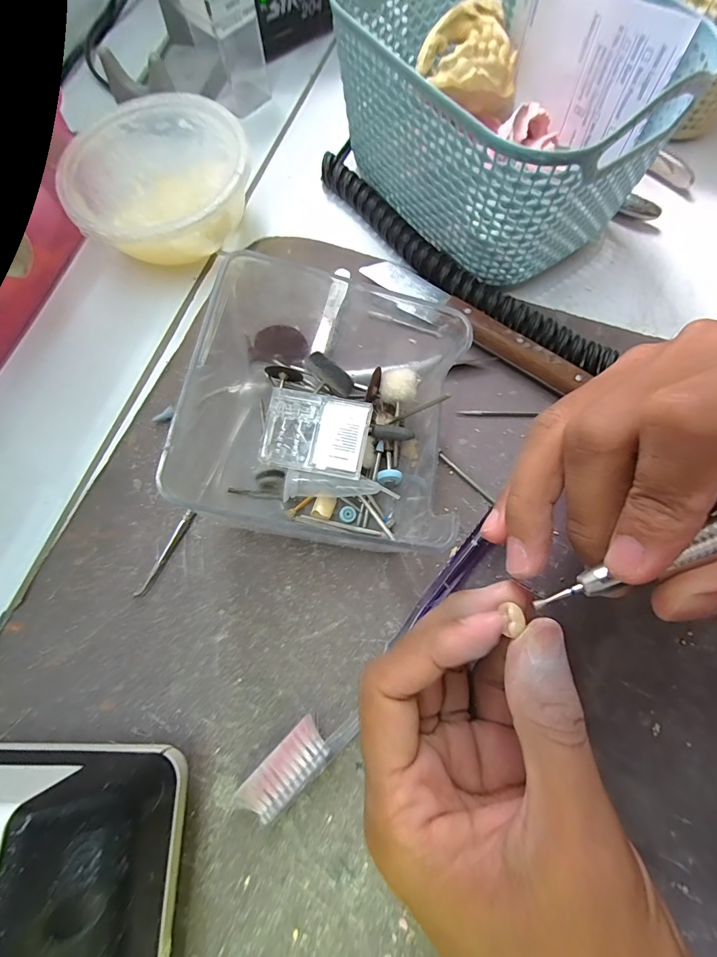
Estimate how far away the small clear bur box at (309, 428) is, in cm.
17.9
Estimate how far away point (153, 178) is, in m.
0.214
